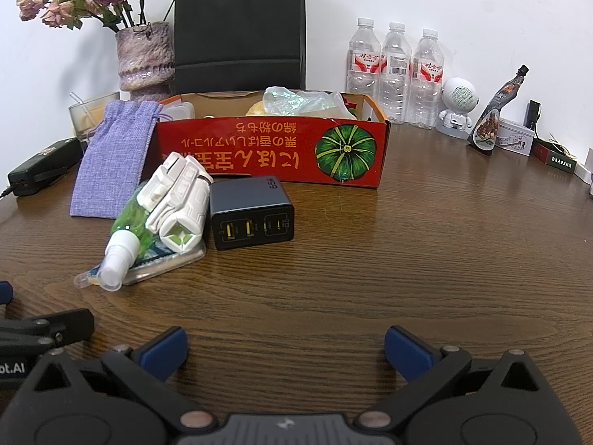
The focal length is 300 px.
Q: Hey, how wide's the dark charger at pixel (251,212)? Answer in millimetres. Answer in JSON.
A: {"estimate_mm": 57}
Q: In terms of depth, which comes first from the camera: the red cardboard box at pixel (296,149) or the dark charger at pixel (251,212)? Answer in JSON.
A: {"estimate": "dark charger"}
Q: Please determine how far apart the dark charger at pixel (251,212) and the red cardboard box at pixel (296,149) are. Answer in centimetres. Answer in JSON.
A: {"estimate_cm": 11.2}
